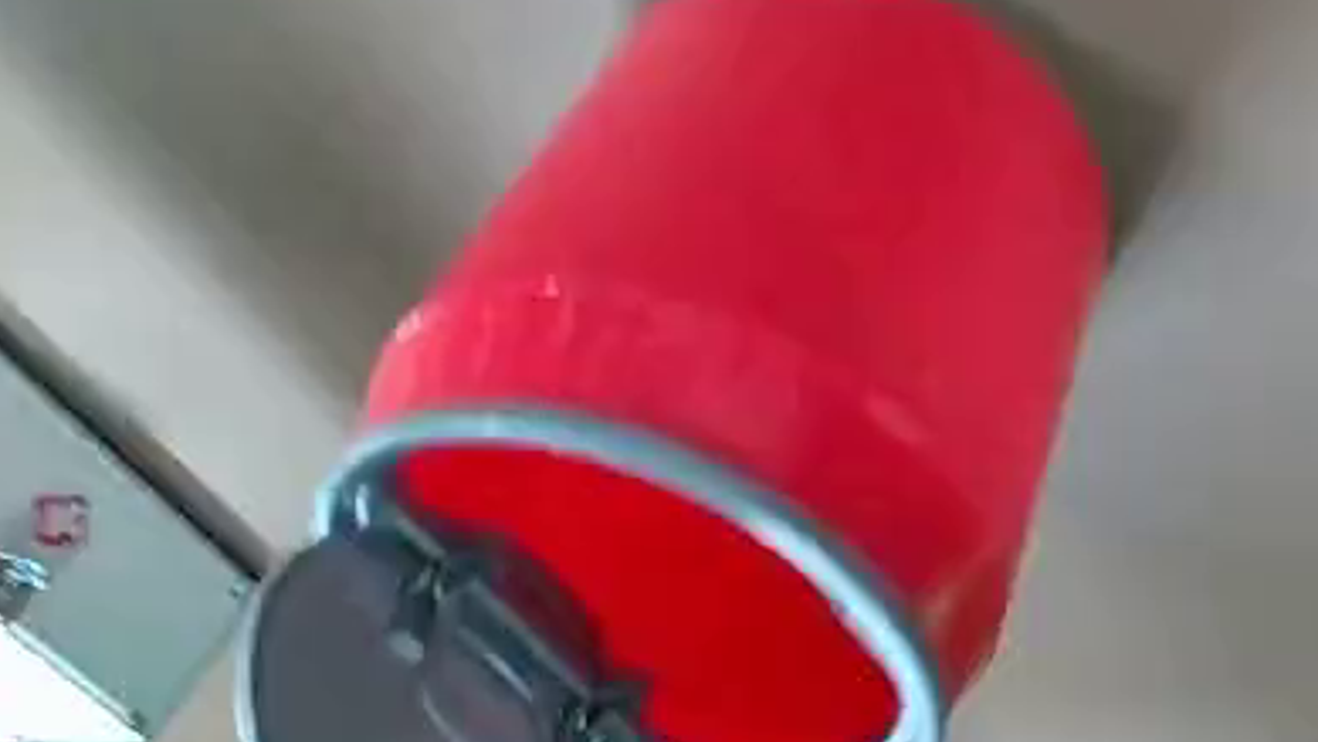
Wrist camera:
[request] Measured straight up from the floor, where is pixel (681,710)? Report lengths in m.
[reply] 0.188 meters
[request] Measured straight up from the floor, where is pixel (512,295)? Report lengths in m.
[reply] 0.173 meters
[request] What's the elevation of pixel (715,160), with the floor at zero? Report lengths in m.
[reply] 0.115 meters
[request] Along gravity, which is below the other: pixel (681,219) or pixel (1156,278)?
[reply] pixel (1156,278)
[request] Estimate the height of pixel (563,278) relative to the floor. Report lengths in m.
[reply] 0.167 meters
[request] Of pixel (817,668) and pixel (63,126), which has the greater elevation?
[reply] pixel (817,668)
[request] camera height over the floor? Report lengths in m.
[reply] 0.368 meters
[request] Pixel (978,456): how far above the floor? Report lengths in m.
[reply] 0.157 meters
